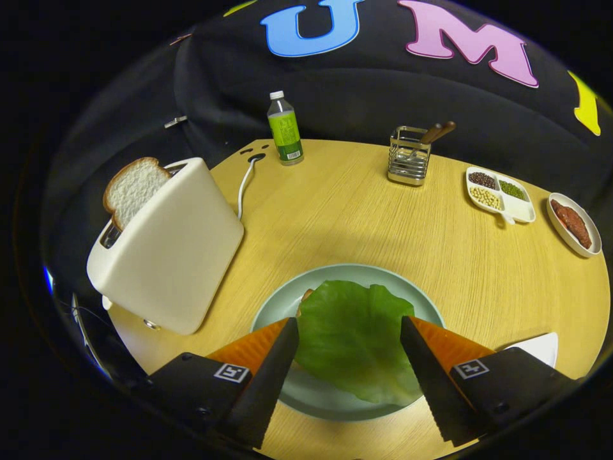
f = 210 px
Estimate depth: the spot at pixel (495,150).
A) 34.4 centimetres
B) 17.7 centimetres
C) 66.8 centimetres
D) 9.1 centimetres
A) 34.4 centimetres
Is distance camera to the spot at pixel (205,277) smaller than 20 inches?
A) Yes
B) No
A) Yes
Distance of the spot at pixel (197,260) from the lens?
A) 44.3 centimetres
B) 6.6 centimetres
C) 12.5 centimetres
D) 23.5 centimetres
D) 23.5 centimetres
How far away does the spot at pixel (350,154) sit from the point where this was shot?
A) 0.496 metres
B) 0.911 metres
A) 0.496 metres
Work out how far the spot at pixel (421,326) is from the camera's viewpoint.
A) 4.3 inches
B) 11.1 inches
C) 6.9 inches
A) 4.3 inches
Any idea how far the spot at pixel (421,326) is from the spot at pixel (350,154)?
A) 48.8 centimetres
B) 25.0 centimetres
A) 48.8 centimetres
